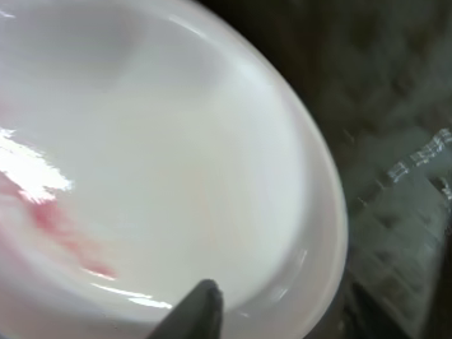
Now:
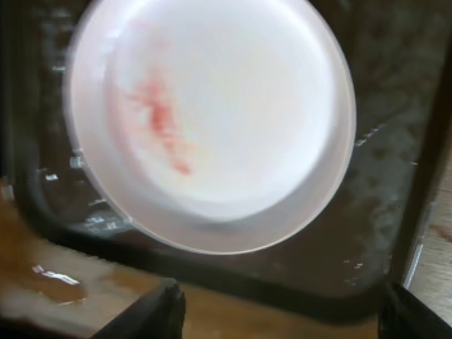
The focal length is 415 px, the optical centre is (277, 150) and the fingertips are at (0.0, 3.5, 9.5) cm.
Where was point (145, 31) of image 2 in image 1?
out of view
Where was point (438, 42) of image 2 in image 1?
out of view
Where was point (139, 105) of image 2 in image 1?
[6, 197]
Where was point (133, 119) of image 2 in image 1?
[4, 215]
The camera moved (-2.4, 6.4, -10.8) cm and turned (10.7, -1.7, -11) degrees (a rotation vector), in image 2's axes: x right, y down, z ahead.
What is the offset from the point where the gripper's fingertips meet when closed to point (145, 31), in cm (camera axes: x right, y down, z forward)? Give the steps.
Match in image 1: out of view, so can't triangulate
Estimated depth ~ 27.5 cm
Right of the camera = (x - centre x) * depth / focal length = (145 - 277) * 27.5 / 415 = -8.7 cm
Down from the camera = (y - centre y) * depth / focal length = (31 - 150) * 27.5 / 415 = -7.9 cm
From the fingertips = (right, down, depth) - fingertips = (-8.7, -7.9, 27.5) - (0.0, 3.5, 9.5) = (-8.7, -11.4, 18.0) cm
Is that point where the fingertips would close? no
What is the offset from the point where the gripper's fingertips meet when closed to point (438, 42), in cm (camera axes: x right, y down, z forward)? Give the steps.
Match in image 1: out of view, so can't triangulate
Estimated depth ~ 23.9 cm
Right of the camera = (x - centre x) * depth / focal length = (438 - 277) * 23.9 / 415 = 9.3 cm
Down from the camera = (y - centre y) * depth / focal length = (42 - 150) * 23.9 / 415 = -6.2 cm
From the fingertips = (right, down, depth) - fingertips = (9.3, -6.2, 23.9) - (0.0, 3.5, 9.5) = (9.3, -9.7, 14.4) cm
Is that point where the fingertips would close? no
